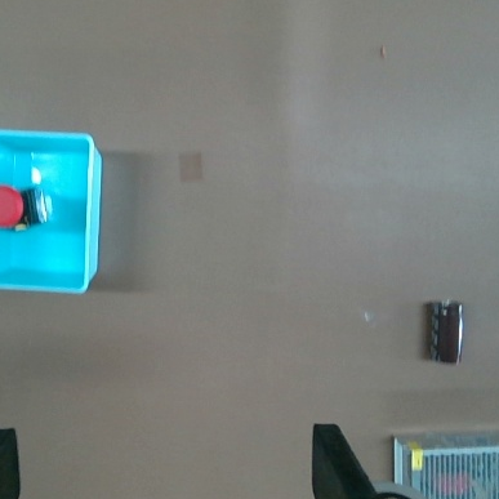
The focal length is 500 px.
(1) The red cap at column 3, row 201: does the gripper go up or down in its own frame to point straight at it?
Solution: Move up.
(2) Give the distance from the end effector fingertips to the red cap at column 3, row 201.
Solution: The red cap at column 3, row 201 is 34.3cm away.
